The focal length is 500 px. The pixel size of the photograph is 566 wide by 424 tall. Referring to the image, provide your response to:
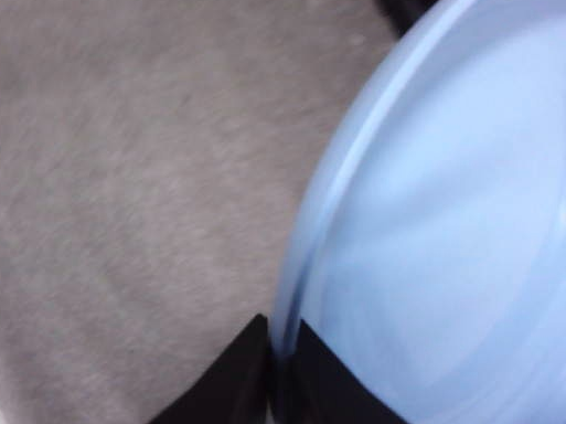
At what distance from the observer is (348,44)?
330mm

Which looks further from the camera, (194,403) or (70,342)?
(70,342)

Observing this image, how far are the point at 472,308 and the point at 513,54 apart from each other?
8.2cm

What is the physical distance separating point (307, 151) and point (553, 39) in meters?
0.17

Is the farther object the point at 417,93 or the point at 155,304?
the point at 155,304

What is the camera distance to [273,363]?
0.10m

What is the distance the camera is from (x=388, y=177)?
0.12 m

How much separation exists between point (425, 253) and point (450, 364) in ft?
0.15

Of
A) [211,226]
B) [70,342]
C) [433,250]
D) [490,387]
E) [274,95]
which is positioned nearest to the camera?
[433,250]

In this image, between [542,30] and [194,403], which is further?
[542,30]

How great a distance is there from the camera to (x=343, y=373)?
3.57 inches

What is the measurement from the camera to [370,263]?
0.13 m

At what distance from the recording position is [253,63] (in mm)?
299

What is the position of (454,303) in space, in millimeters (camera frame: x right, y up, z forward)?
(54, -29, 159)

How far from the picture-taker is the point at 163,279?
0.25 m

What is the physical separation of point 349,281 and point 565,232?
0.09m

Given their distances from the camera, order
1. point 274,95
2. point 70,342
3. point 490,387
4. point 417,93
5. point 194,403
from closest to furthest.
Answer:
point 194,403 → point 417,93 → point 490,387 → point 70,342 → point 274,95

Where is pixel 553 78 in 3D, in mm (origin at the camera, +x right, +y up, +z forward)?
(75, 37, 139)

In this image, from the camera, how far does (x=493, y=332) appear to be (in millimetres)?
174

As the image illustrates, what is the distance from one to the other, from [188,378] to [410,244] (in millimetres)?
151

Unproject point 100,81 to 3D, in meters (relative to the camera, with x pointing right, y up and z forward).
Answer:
(-0.096, 0.069, 0.261)

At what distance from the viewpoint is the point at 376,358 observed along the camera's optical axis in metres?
0.15

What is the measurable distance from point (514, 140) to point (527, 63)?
22mm
